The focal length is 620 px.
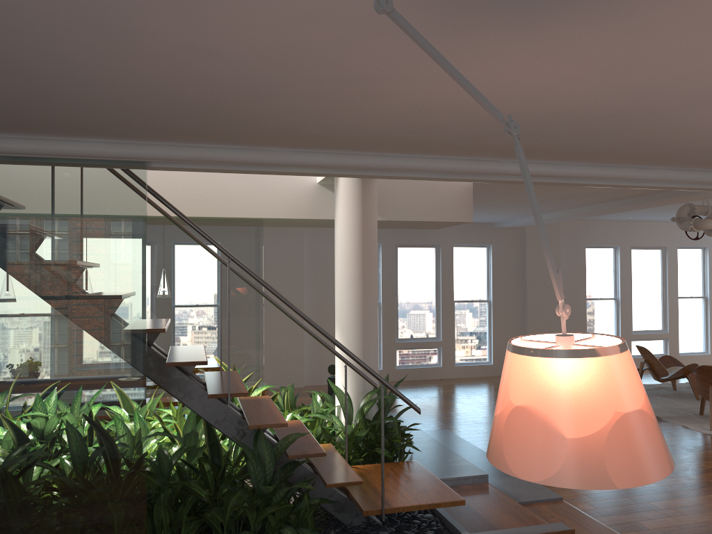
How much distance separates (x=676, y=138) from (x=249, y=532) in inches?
104

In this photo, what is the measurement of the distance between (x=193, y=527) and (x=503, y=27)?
2.71 metres

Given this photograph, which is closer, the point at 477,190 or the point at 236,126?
the point at 236,126

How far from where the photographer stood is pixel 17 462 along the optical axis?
259 cm

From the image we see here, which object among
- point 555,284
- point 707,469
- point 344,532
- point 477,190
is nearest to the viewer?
point 555,284

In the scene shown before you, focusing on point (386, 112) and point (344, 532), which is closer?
point (386, 112)

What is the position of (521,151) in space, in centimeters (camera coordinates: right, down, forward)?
(31, -21, 114)

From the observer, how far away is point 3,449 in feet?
8.47

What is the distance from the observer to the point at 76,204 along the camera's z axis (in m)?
2.67

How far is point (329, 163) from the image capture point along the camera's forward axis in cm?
287

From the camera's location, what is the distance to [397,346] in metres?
10.5

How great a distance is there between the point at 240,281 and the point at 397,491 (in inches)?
96.3

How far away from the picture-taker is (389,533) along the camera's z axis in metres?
3.40

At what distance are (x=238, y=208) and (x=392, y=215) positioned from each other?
1350mm

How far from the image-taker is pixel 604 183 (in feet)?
11.3

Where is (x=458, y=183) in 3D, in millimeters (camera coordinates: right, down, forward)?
(943, -764, 5672)

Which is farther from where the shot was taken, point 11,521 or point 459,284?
point 459,284

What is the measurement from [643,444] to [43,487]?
97.0 inches

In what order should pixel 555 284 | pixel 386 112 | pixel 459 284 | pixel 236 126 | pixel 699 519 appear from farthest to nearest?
pixel 459 284 > pixel 699 519 > pixel 236 126 > pixel 386 112 > pixel 555 284

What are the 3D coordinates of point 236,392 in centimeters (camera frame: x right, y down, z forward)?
(-60, 63, 310)

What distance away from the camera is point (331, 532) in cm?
338

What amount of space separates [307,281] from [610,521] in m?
6.46

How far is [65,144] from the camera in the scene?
2.57 m
